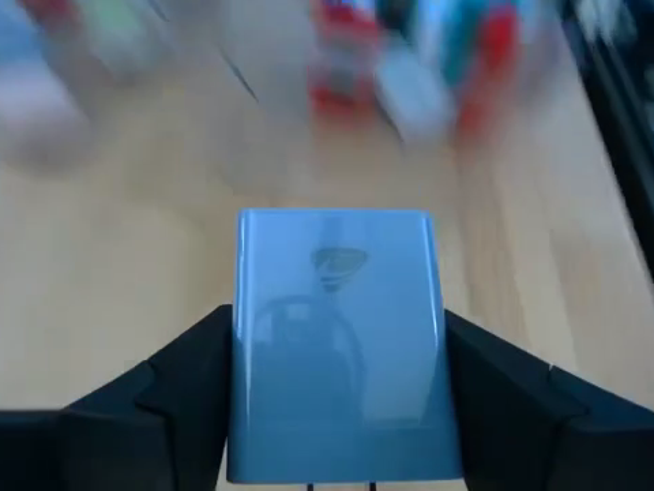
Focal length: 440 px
The point at (245, 83) and the point at (32, 270): which of them is farther from the lens?
point at (245, 83)
Tell me whether the point at (335, 257) is closer to the camera than the point at (102, 36).
Yes
Estimate depth: the point at (119, 19). Report lengths in inches.
11.0
Depth check: which is nearer the camera, the point at (225, 77) or the point at (390, 400)?
point at (390, 400)
Measure the straight-line distance from the point at (335, 257) to the point at (119, 19). Report lengths in inches.
10.9
